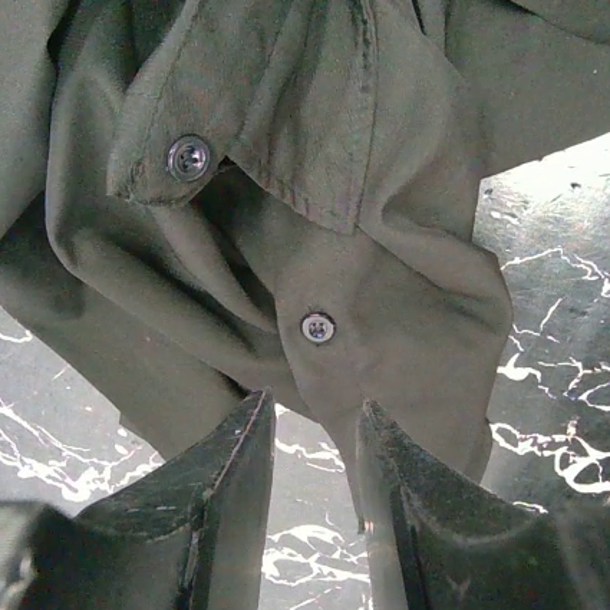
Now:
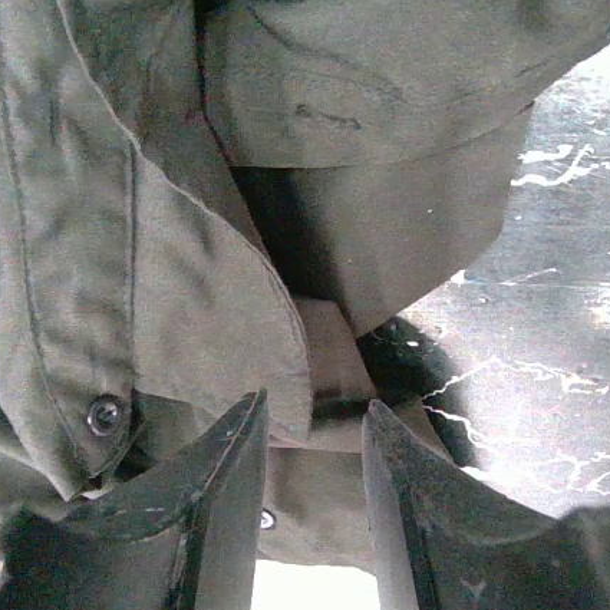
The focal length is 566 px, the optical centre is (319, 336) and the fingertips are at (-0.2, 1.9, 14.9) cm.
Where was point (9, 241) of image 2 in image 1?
out of view
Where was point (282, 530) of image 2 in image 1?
[337, 348]
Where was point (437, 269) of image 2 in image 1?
[563, 135]
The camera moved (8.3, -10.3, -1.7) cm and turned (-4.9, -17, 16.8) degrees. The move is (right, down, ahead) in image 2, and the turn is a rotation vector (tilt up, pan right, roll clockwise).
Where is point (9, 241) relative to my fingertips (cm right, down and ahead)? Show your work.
Same point in image 1: out of view, so can't triangulate
Estimated depth ≈ 14.3 cm
Right of the camera = (x - centre x) · depth / focal length = (9 - 319) · 14.3 / 566 = -7.8 cm
Down from the camera = (y - centre y) · depth / focal length = (241 - 336) · 14.3 / 566 = -2.4 cm
Offset = (right, down, depth) - fingertips = (-7.8, -2.4, 14.3) - (-0.2, 1.9, 14.9) = (-7.6, -4.3, -0.6) cm
Between the fingers? no
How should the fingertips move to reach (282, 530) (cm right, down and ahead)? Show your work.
Same point in image 1: (337, 348)
Lens distortion: small
With the camera's turn undone = (337, 348) rotated by (4.9, 17, -16.8) degrees = (505, 268)
Disparity in y = 268 - 530 = -262 px
Pixels from centre = 268 - 336 = -68 px
Depth = (focal length · move down - pixels from centre · move ahead) / disparity = (566 · (-10.3) - (-68) · (-1.7)) / (-262) = (-5829.8 - 115.6) / (-262) = -5945.4 / (-262) = 22.7 cm
Right of the camera = (x - centre x) · depth / focal length = (282 - 319) · 22.7 / 566 = -1.5 cm
Down from the camera = (y - centre y) · depth / focal length = (530 - 336) · 22.7 / 566 = 7.8 cm
Offset = (right, down, depth) - fingertips = (-1.5, 7.8, 22.7) - (-0.2, 1.9, 14.9) = (-1.3, 5.9, 7.8) cm
Between the fingers? no
